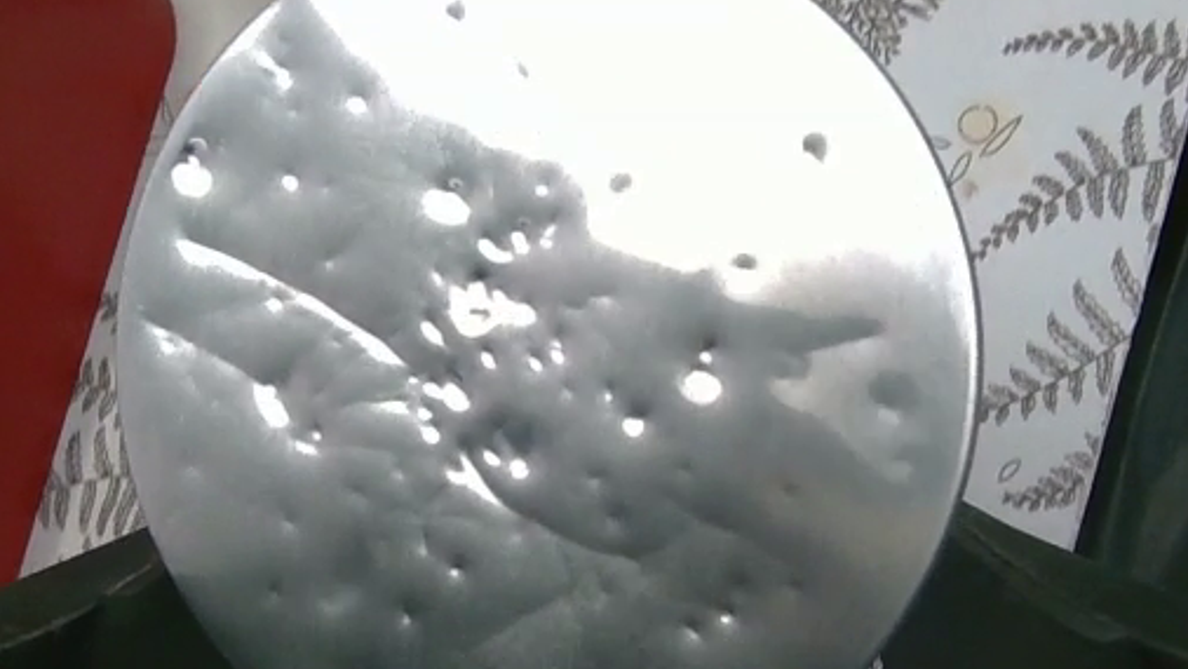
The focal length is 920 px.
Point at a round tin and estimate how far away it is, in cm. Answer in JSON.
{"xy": [545, 334], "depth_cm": 9.1}
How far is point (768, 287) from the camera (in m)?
0.09
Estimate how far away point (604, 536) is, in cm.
9.1
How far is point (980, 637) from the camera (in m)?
0.10
